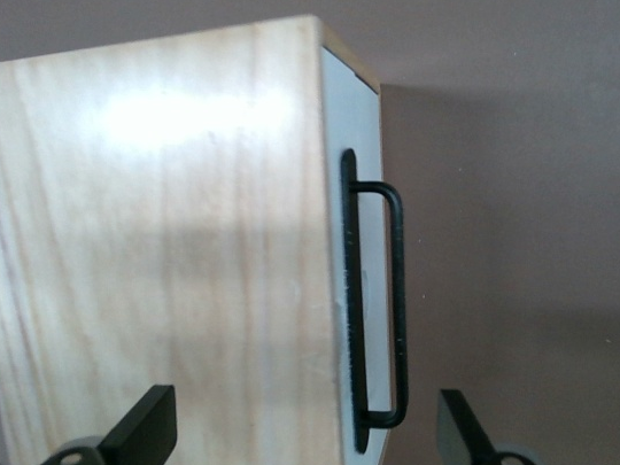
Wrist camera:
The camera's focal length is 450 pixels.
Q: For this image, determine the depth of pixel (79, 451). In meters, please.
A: Pixel (79, 451) sits about 0.115 meters away.
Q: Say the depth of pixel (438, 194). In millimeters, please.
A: Depth: 417 millimeters.
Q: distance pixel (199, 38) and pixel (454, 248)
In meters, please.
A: About 0.291 meters, straight-line.
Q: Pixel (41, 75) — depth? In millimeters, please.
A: That's 273 millimeters.
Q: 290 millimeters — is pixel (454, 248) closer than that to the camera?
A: No
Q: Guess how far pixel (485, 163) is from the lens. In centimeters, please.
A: I'd say 40.0 centimeters.
